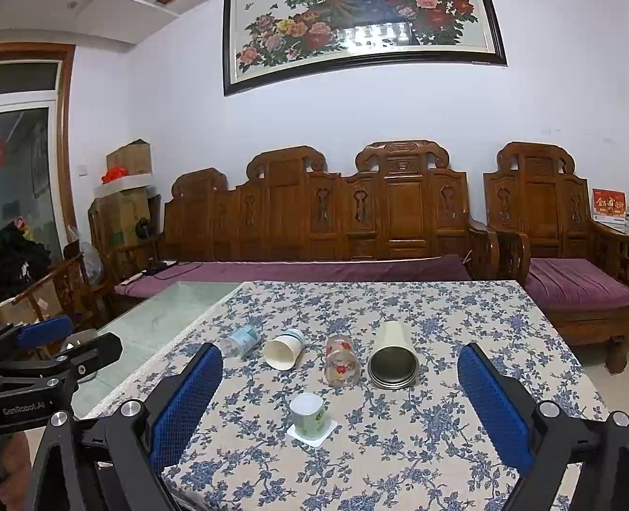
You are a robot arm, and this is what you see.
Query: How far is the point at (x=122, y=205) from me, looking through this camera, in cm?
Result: I'd estimate 181.0 cm.
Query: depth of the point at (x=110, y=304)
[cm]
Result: I'd estimate 171.3 cm.
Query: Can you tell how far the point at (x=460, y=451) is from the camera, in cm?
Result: Roughly 30.8 cm from the viewpoint.
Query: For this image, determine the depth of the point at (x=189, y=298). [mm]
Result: The point at (x=189, y=298) sits about 1026 mm away.
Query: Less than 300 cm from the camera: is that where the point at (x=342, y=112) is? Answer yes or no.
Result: yes
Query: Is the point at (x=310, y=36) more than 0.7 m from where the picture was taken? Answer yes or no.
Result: yes
